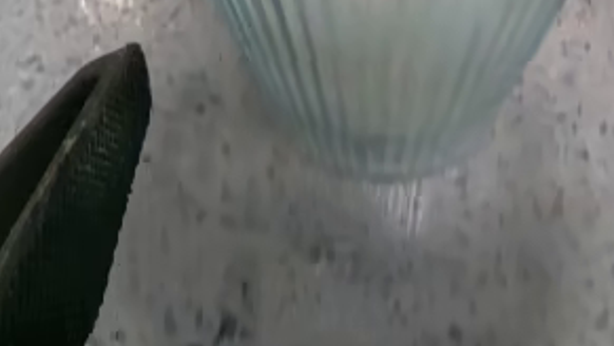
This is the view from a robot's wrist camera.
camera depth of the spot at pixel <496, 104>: 15.0 cm
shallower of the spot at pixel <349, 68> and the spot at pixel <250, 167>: The spot at pixel <349, 68>
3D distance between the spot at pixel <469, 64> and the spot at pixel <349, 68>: 2.1 cm
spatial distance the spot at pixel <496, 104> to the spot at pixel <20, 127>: 13.0 cm
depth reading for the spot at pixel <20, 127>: 19.3 cm
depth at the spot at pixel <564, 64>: 18.7 cm
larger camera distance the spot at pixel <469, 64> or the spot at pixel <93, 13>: The spot at pixel <93, 13>
